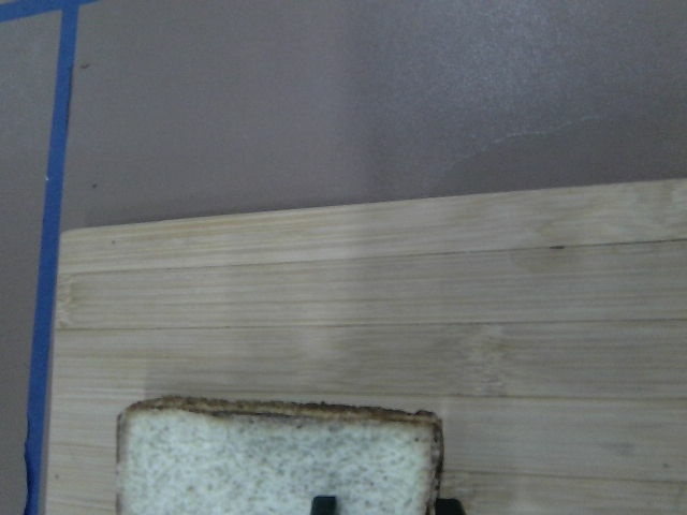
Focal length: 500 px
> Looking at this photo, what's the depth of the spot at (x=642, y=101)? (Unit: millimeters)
Along the camera's viewing axis, the spot at (x=642, y=101) is 169 mm out.
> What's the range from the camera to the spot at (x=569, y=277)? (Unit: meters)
The distance between the lens and the spot at (x=569, y=277) is 0.155 m.
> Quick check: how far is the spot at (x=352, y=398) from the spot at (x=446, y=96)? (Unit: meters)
The spot at (x=352, y=398) and the spot at (x=446, y=96) sit about 0.117 m from each other.
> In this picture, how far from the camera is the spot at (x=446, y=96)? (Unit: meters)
Looking through the camera, the spot at (x=446, y=96) is about 0.189 m away.
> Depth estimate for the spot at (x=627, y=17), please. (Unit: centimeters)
The spot at (x=627, y=17) has a depth from the camera of 17.4 cm.
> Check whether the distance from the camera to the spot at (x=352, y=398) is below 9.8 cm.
no
